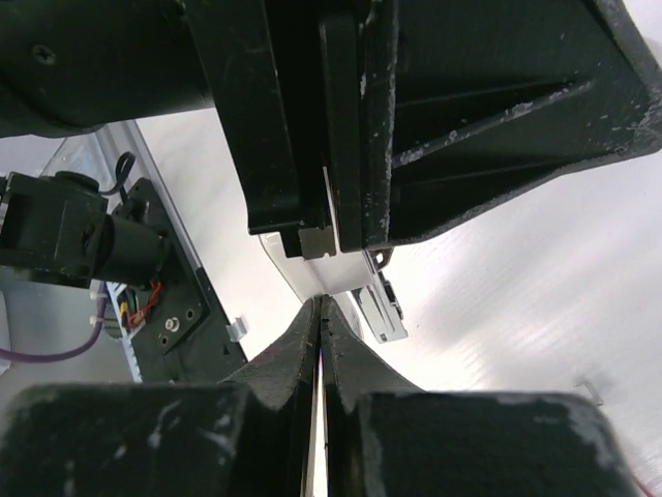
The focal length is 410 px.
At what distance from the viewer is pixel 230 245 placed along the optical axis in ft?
1.227

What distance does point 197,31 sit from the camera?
0.051 meters

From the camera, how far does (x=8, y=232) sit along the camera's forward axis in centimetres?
28.3

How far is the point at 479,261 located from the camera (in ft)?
0.834

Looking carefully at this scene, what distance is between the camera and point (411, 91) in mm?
77

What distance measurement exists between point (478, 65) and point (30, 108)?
81mm

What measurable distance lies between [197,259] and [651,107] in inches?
14.43

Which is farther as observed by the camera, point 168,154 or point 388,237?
point 168,154

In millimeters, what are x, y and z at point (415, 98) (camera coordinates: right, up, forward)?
(16, 29, 78)

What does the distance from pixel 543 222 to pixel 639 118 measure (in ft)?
0.523

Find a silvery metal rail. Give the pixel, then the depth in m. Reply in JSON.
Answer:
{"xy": [381, 308], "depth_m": 0.153}

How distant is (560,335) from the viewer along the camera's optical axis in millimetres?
223

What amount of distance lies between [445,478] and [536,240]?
0.786ft

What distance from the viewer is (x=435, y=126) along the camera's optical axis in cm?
7.5

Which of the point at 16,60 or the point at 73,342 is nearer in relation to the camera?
the point at 16,60

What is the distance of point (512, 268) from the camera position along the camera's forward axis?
0.243 m

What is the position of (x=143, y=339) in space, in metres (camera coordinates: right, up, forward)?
(-0.188, -0.087, 0.403)

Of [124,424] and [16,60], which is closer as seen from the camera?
[124,424]
